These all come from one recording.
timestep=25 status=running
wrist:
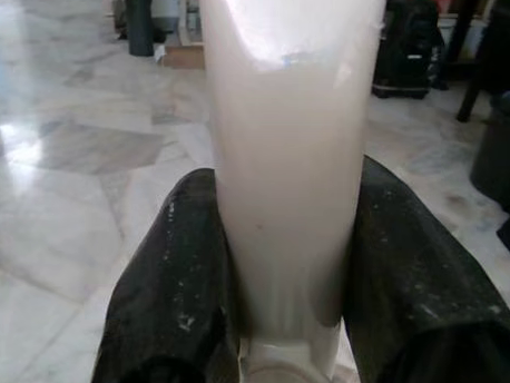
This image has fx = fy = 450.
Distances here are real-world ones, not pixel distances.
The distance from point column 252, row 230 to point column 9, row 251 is 123.6 centimetres.
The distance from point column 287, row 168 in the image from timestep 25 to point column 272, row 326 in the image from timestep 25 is 2.6 centimetres.
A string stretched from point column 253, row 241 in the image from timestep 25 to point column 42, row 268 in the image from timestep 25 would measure 116.1 centimetres.
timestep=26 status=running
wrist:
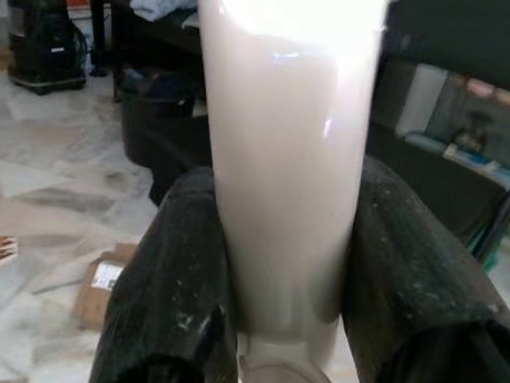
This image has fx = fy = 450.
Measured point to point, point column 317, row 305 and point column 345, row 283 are 0.6 centimetres apart.
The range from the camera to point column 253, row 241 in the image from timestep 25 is 6.5 centimetres.
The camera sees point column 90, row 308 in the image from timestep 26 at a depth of 102.5 centimetres.
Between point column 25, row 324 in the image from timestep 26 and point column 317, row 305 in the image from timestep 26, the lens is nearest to point column 317, row 305 in the image from timestep 26.
